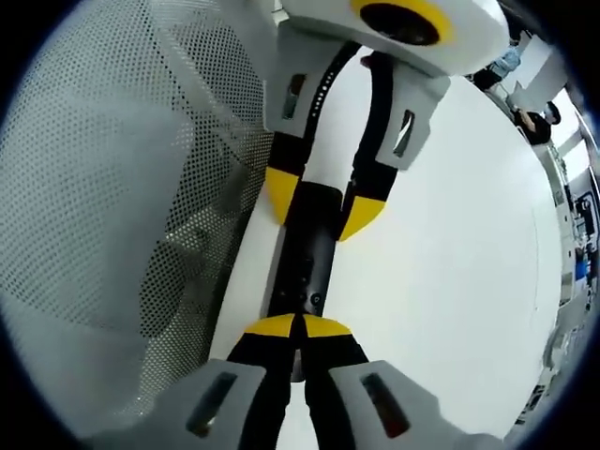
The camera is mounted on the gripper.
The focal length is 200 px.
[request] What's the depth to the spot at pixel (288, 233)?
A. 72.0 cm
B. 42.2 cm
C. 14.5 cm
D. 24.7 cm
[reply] C
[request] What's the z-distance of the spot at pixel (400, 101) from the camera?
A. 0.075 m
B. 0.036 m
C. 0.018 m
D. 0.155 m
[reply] A
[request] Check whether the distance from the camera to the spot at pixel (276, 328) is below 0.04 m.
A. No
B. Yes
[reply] A
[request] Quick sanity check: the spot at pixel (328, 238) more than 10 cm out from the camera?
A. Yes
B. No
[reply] A
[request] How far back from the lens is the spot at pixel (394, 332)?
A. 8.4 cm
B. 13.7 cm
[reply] B
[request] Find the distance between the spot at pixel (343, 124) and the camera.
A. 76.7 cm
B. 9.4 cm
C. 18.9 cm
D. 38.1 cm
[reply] C
